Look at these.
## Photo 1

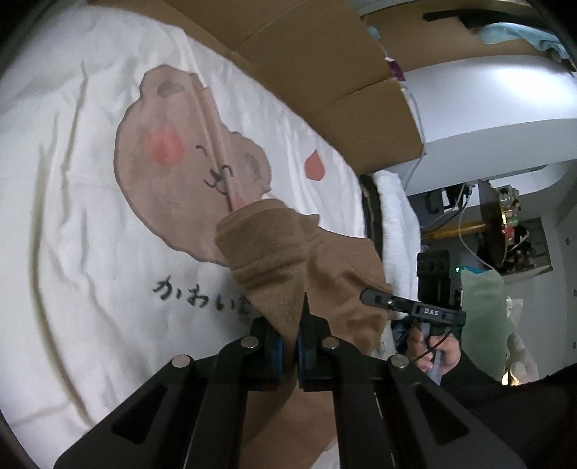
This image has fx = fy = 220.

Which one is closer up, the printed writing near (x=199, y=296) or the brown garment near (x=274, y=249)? The brown garment is the nearer one.
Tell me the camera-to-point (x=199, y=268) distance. It's roughly 0.157 m from the lens.
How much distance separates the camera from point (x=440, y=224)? It's about 0.894 m away.
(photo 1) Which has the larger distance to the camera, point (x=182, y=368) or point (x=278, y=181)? My answer is point (x=278, y=181).
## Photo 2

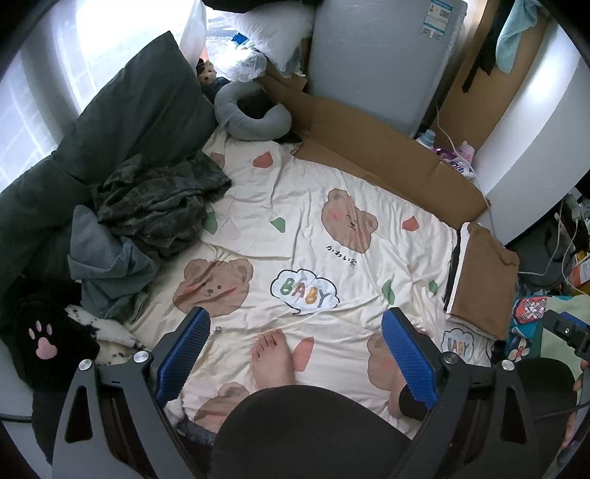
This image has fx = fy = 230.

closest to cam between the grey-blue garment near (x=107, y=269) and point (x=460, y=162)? That would be the grey-blue garment near (x=107, y=269).
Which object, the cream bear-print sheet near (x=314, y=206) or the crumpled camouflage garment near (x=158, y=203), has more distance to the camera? My answer is the cream bear-print sheet.
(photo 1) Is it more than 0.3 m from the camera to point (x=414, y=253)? Yes
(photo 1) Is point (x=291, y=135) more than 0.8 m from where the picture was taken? No
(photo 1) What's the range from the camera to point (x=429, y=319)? Somewhere near 0.208 m.
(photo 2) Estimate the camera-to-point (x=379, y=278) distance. Somewhere near 0.620 m.
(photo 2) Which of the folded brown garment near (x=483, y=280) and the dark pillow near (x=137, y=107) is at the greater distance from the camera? The folded brown garment is farther.
